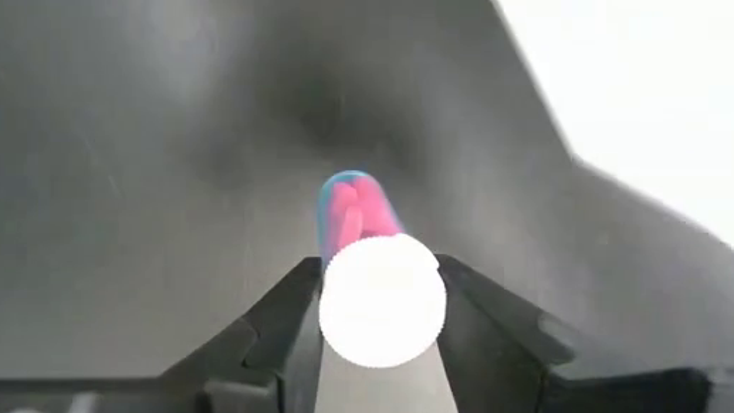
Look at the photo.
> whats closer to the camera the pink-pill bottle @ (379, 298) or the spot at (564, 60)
Between the pink-pill bottle @ (379, 298) and the spot at (564, 60), the one more in the foreground is the pink-pill bottle @ (379, 298).
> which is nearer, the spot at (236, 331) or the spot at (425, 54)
Comparing the spot at (236, 331) with the spot at (425, 54), the nearer to the camera is the spot at (236, 331).
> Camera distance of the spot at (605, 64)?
Relative to the camera, the spot at (605, 64) sits at a depth of 196 millimetres.
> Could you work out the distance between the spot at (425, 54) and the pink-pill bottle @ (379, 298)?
The distance from the spot at (425, 54) to the pink-pill bottle @ (379, 298) is 128 millimetres.
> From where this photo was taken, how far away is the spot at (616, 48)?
Seen from the camera, the spot at (616, 48) lies at a depth of 195 millimetres.
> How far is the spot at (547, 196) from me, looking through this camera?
The picture puts the spot at (547, 196) at a depth of 208 millimetres.
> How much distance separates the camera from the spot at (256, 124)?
Relative to the camera, the spot at (256, 124) sits at a depth of 188 millimetres.
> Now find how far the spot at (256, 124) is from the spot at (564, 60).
The Euclidean distance from the spot at (564, 60) to the spot at (256, 124) measures 130 millimetres.
